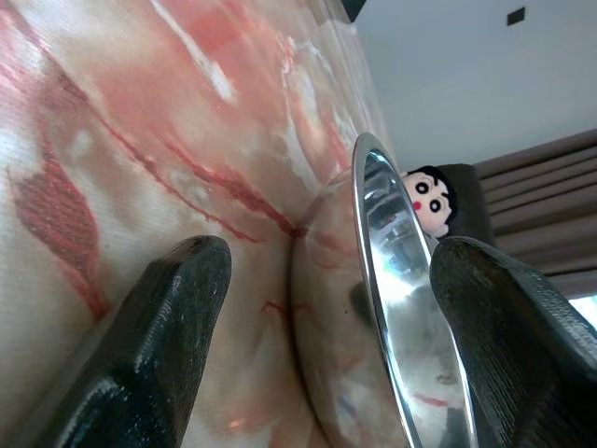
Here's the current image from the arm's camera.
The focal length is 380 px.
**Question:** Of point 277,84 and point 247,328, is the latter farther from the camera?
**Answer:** No

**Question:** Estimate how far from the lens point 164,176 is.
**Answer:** 11.0 cm

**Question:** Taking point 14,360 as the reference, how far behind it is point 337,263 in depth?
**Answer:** 6.9 cm

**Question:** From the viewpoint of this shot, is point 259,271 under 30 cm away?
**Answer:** Yes

